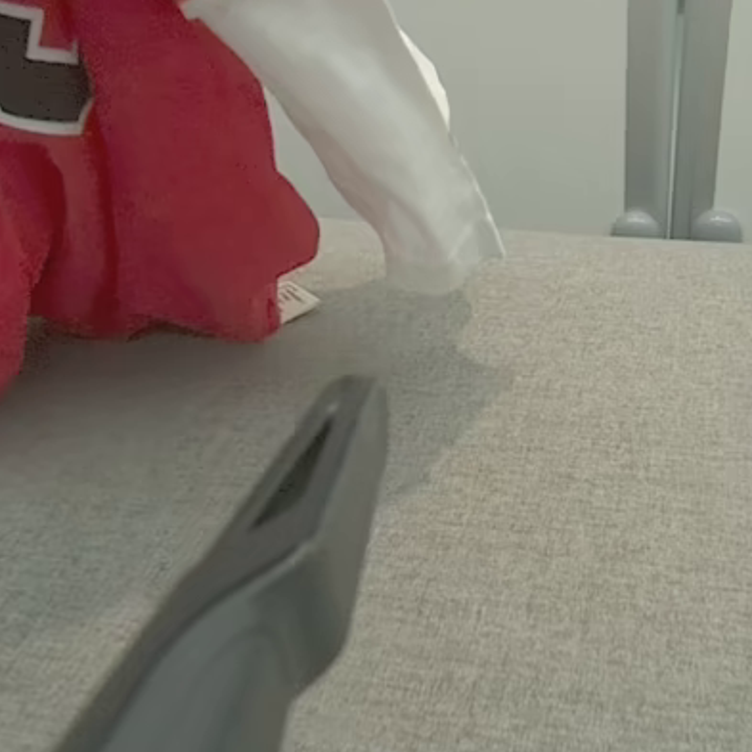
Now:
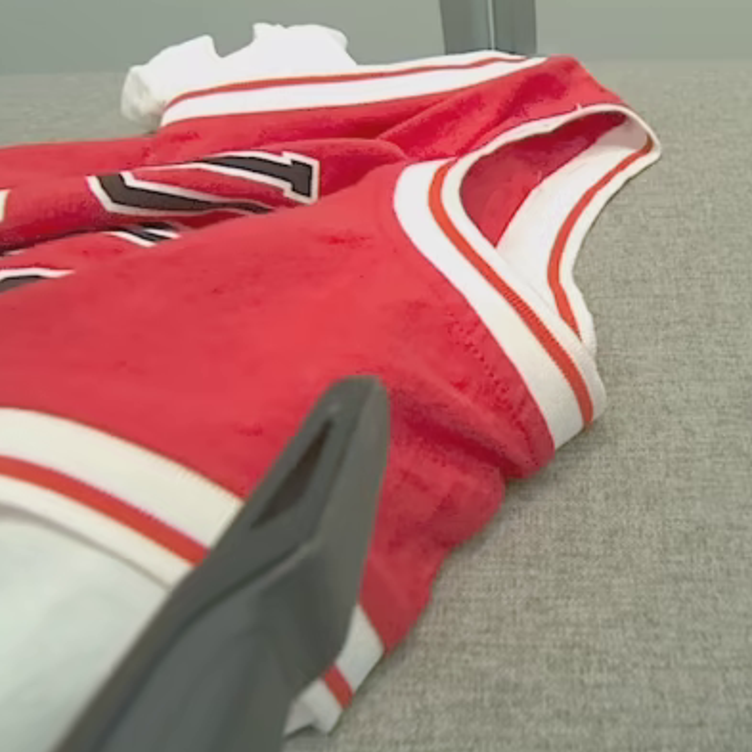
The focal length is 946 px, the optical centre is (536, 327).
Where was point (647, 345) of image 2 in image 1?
out of view
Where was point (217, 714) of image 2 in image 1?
on the gripper
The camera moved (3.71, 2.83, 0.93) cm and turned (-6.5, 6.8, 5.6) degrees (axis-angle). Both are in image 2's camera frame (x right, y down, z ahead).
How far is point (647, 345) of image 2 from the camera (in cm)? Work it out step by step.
Same point in image 1: out of view, so can't triangulate
Estimated depth ≈ 24.7 cm
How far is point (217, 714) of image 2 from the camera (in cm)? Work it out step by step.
Same point in image 1: it moves with the camera, so can't triangulate
Estimated depth ≈ 6.8 cm
